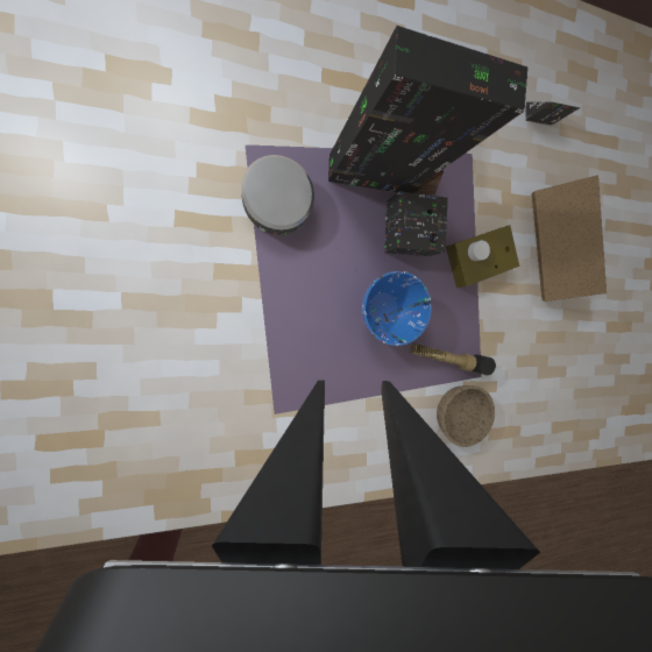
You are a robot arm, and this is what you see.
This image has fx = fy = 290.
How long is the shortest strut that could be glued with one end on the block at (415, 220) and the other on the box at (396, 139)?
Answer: 1.3 cm
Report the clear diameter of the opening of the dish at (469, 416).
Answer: 8.5 cm
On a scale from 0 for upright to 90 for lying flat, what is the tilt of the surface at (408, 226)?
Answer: 90°
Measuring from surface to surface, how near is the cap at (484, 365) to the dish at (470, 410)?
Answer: 1.9 cm
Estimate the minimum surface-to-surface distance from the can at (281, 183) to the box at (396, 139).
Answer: 3.2 cm
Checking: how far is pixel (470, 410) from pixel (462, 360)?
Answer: 9.1 cm
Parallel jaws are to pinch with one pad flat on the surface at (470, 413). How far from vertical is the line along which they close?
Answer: 0°
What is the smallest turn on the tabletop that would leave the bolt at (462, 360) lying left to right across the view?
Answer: 15°
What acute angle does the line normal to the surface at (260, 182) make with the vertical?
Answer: 0°
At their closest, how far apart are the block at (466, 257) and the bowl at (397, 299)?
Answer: 8.1 cm
